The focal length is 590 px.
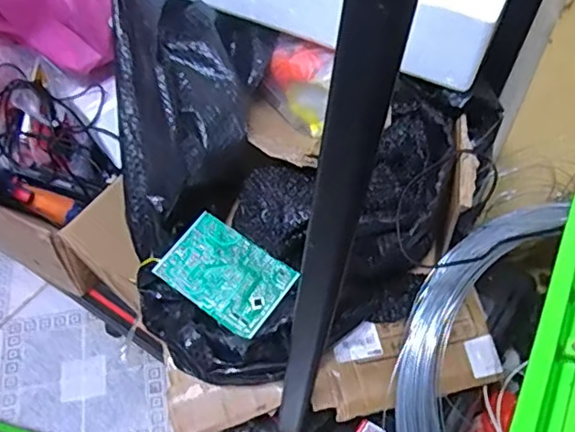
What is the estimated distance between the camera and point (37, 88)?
1019 mm

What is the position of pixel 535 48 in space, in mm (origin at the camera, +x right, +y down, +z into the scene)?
(349, -235, 830)

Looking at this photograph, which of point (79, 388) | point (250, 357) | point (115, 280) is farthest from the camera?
point (79, 388)

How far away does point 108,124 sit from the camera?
40.06 inches

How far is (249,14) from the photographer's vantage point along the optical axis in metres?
0.82

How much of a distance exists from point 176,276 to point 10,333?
49.7 cm

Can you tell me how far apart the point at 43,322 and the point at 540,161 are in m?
0.93

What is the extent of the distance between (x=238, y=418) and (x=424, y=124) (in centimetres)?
48.2

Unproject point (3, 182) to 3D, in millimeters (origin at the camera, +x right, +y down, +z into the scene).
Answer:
(-451, -53, 945)

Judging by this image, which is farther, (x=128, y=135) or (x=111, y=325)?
(x=111, y=325)

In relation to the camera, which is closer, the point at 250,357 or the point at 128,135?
the point at 250,357

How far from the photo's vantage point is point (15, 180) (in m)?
1.01

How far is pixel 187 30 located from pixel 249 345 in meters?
0.44

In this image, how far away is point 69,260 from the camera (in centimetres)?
97.9

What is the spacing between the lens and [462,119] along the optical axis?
0.79 metres

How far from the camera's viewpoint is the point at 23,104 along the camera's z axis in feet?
3.35

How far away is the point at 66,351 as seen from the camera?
110.5 cm

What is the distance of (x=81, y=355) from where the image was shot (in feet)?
3.61

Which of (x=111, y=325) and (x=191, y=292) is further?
(x=111, y=325)

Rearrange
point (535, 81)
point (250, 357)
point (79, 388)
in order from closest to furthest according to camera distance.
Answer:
1. point (250, 357)
2. point (535, 81)
3. point (79, 388)

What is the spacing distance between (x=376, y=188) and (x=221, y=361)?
29.9 cm

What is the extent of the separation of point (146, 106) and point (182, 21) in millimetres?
128

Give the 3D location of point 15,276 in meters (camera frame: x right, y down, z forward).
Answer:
(-0.545, 0.122, 1.197)
